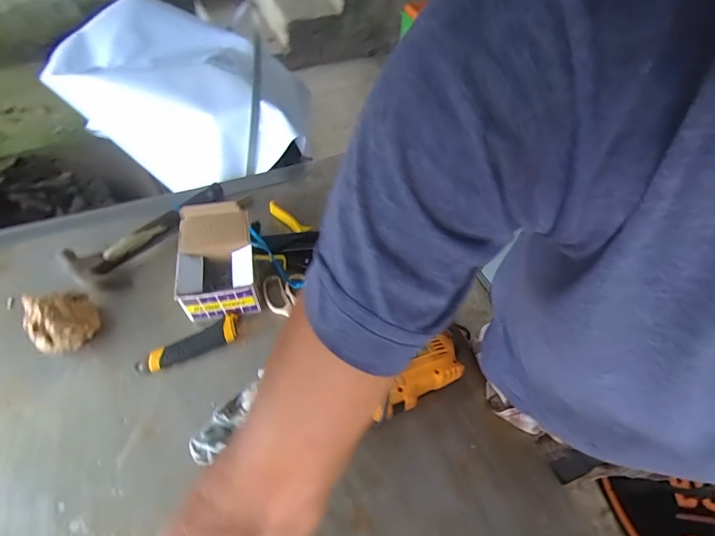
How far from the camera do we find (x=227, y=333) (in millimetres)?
582

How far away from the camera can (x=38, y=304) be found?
520 millimetres

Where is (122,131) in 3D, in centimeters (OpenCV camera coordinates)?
(-63.0, -36.5, 101.8)

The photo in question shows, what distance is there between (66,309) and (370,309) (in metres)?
0.56

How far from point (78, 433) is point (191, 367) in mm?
154

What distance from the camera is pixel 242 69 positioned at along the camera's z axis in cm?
108.3

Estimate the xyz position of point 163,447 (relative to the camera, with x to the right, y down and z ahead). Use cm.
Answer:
(-25.9, 24.0, 50.8)

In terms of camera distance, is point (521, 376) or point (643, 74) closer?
point (643, 74)

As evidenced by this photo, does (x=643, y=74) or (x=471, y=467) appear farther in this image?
(x=471, y=467)

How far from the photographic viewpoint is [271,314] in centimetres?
62.8

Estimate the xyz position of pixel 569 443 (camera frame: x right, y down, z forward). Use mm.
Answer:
(220, 182, 394)

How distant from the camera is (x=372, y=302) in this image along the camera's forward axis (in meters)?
0.17

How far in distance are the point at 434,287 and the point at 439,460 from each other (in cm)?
42.7

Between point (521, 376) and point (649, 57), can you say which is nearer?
point (649, 57)

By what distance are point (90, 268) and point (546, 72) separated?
719 mm

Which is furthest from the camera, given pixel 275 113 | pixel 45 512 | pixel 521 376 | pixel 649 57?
pixel 275 113

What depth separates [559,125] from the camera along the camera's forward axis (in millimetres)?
137

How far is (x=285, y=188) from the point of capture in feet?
2.63

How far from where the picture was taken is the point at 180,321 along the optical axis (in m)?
0.62

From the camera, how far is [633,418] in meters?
0.29

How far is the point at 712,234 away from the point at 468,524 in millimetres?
456

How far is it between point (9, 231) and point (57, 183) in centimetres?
122.9

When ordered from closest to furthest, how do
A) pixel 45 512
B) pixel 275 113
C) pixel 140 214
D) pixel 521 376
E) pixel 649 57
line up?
pixel 649 57
pixel 521 376
pixel 45 512
pixel 140 214
pixel 275 113
